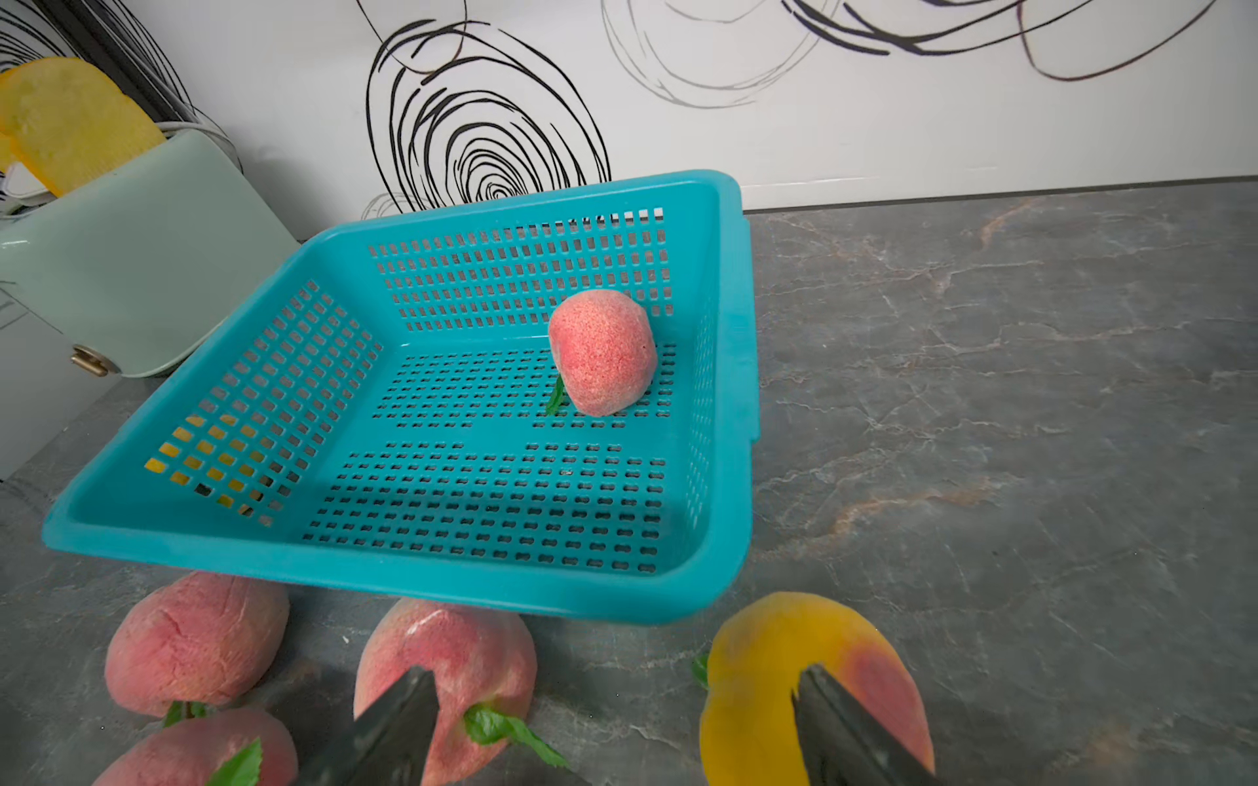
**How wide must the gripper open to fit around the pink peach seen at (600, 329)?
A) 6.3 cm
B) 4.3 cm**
A

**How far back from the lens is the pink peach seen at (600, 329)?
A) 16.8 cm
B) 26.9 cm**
B

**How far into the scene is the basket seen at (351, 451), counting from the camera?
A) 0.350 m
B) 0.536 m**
A

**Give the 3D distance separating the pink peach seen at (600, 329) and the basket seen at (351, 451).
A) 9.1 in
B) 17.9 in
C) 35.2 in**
A

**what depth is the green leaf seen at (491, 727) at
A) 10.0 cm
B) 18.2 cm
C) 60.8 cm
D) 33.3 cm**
B

